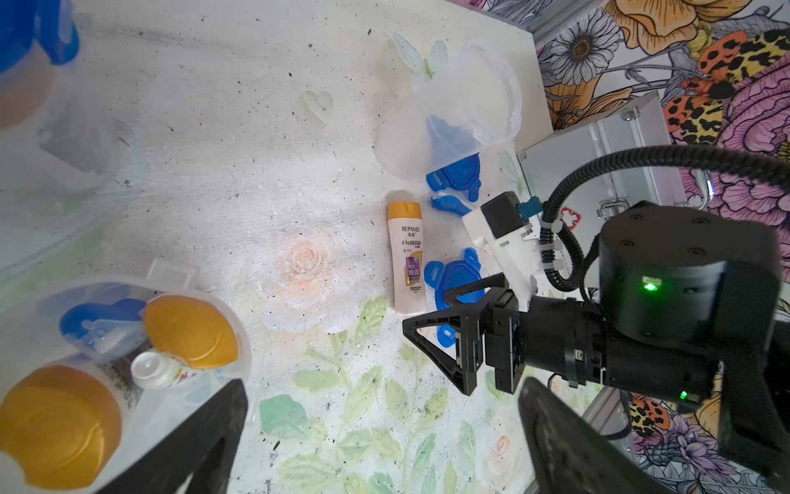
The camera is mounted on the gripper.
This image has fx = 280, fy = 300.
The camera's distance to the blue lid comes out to 360 millimetres.
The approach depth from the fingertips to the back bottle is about 200 millimetres.
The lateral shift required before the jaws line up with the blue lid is 90 millimetres right.
